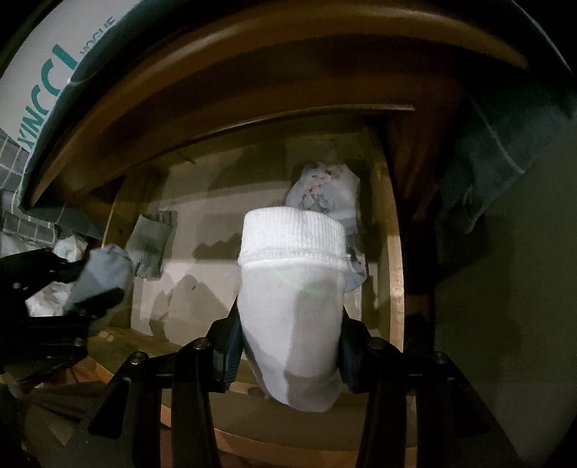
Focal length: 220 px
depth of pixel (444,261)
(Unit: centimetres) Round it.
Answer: 28 cm.
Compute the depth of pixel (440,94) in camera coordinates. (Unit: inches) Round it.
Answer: 3 in.
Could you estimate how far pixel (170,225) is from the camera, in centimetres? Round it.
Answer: 29 cm.
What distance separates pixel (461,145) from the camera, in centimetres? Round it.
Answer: 10 cm.
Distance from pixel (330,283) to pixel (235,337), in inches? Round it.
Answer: 2 in.
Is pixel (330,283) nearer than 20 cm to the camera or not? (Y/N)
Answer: Y.
